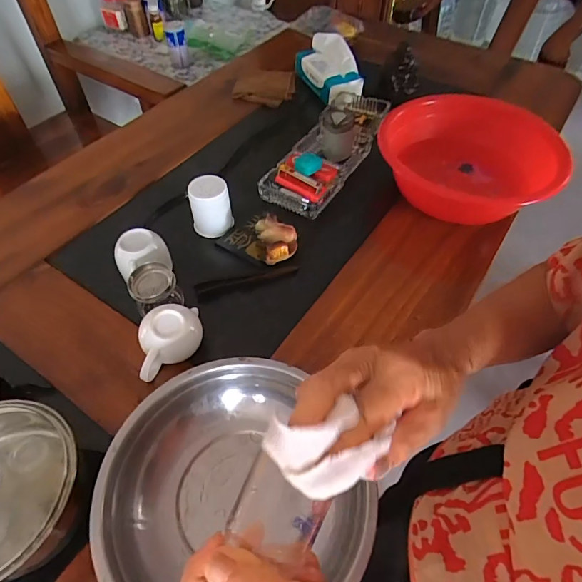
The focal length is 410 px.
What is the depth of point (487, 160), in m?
0.692
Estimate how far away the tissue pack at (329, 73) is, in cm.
93.4
